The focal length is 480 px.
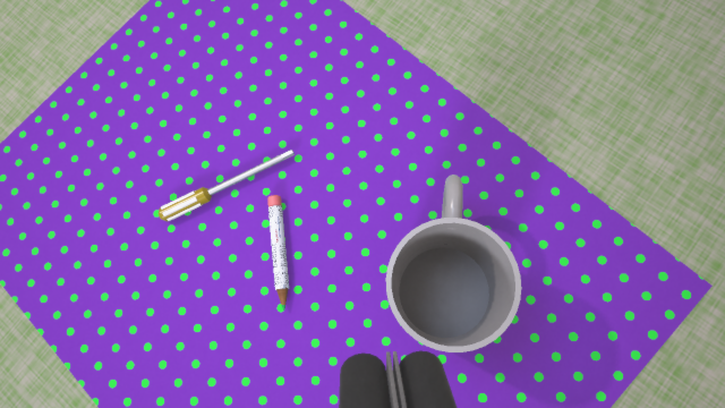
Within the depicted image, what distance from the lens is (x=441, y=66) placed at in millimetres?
402

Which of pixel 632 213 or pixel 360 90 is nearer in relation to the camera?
pixel 632 213

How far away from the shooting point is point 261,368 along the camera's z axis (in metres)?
0.363

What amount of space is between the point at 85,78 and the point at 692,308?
52.8cm

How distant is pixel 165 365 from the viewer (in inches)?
14.65

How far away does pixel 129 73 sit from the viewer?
43.5cm

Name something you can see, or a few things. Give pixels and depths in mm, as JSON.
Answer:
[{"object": "mug", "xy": [453, 280], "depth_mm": 357}, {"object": "screwdriver", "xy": [206, 194], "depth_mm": 388}, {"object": "pen", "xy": [279, 248], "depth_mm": 371}]

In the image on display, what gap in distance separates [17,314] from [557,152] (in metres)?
0.455

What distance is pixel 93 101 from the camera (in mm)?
433

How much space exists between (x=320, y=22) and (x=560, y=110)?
0.216m

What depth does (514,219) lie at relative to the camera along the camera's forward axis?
0.366 m

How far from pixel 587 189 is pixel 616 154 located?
37 mm

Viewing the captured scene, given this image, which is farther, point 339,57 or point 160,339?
point 339,57

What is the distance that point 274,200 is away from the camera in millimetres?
381

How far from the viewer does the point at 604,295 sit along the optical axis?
13.64 inches

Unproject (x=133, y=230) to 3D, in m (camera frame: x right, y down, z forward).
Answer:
(-0.190, 0.022, 0.400)

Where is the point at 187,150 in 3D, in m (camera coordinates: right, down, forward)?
(-0.149, -0.046, 0.411)

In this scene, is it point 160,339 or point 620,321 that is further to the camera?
point 160,339
